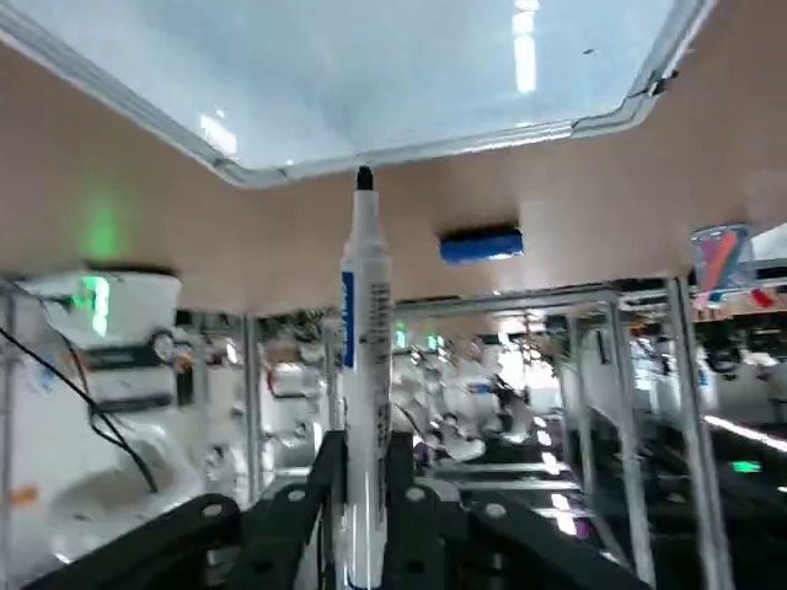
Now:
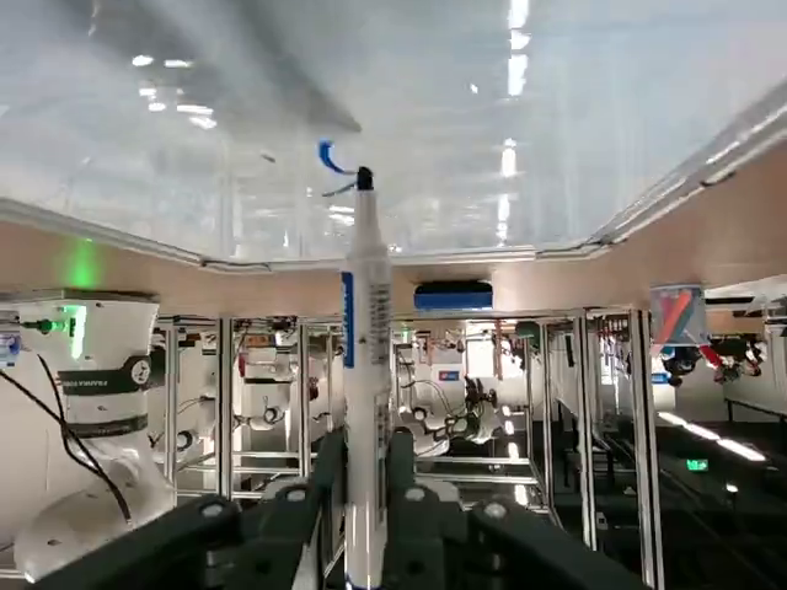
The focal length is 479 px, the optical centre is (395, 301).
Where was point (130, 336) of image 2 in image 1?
[153, 311]
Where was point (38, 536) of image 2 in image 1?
[65, 511]
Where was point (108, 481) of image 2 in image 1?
[135, 457]
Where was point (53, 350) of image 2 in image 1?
[76, 328]
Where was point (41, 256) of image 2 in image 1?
[51, 178]
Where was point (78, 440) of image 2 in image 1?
[103, 416]
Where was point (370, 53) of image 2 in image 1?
out of view
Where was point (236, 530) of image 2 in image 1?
on the gripper
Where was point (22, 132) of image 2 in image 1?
out of view
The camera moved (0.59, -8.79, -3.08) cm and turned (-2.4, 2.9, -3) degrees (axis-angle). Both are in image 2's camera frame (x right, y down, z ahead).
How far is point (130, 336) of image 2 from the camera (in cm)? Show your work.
Same point in image 1: (153, 311)
Lens distortion: small
Without the rotation = (153, 311) rotated by (2.4, -2.9, 3) degrees = (122, 277)
Disparity in y = 277 - 336 = -59 px
Pixels from centre = 277 - 301 = -24 px
Depth = (focal length * move down - pixels from centre * move ahead) / disparity = (479 * (-8.79) - (-24) * (-3.08)) / (-59) = (-4210.41 - 73.92) / (-59) = -4284.33 / (-59) = 72.6 cm
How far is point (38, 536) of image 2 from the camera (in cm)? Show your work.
Same point in image 1: (65, 511)
Lens distortion: small
Without the rotation = (65, 511) rotated by (2.4, -2.9, 3) degrees = (24, 476)
Disparity in y = 476 - 536 = -60 px
Pixels from centre = 476 - 301 = 175 px
Depth = (focal length * move down - pixels from centre * move ahead) / disparity = (479 * (-8.79) - 175 * (-3.08)) / (-60) = (-4210.41 - (-539)) / (-60) = -3671.41 / (-60) = 61.2 cm
